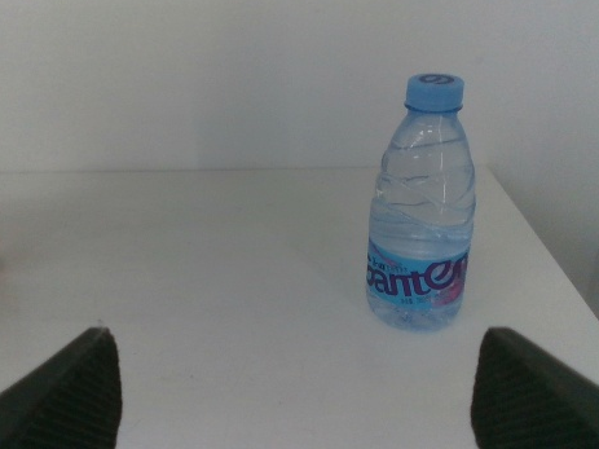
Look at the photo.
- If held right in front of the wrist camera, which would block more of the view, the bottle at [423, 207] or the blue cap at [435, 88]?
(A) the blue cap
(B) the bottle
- (B)
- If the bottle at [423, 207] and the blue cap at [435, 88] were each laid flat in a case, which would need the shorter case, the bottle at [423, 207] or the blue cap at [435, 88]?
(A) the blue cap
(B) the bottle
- (A)
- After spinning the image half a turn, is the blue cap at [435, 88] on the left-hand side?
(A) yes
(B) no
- (A)
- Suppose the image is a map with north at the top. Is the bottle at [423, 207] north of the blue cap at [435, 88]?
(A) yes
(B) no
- (B)
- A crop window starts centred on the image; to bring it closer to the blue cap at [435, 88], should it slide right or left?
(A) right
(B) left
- (A)
